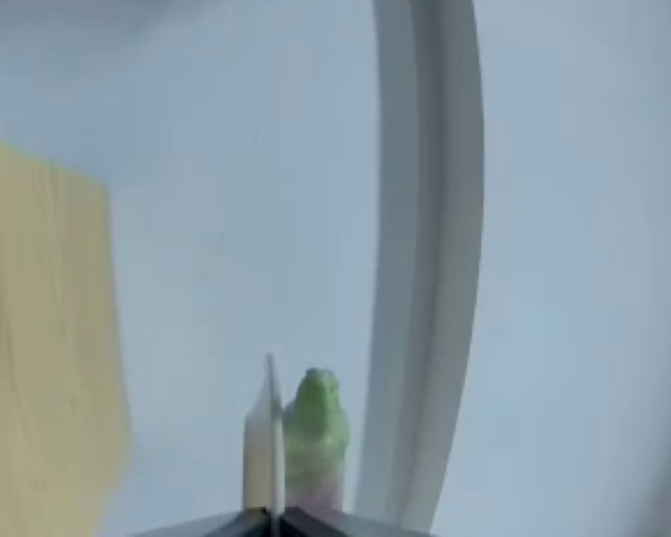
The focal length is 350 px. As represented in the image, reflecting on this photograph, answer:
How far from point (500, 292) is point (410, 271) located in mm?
208

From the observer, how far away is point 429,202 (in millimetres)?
831

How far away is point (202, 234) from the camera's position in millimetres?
708

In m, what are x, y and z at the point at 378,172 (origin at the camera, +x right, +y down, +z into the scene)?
(0.097, -0.213, 0.794)

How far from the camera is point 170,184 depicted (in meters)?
0.68

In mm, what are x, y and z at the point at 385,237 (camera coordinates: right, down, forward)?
(113, -71, 812)

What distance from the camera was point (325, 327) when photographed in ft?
2.61

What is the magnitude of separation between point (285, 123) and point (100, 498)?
33.14 inches

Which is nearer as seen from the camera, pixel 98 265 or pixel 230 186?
pixel 98 265

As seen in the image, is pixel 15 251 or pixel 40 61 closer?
pixel 15 251

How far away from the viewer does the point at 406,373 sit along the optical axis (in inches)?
33.96

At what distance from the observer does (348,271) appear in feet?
2.62

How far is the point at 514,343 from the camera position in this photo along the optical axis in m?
0.74

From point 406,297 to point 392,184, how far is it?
262 millimetres

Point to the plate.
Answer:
(267, 436)

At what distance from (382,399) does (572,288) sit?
527mm

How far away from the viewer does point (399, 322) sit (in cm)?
84.2

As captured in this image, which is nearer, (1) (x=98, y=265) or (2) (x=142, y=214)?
(1) (x=98, y=265)
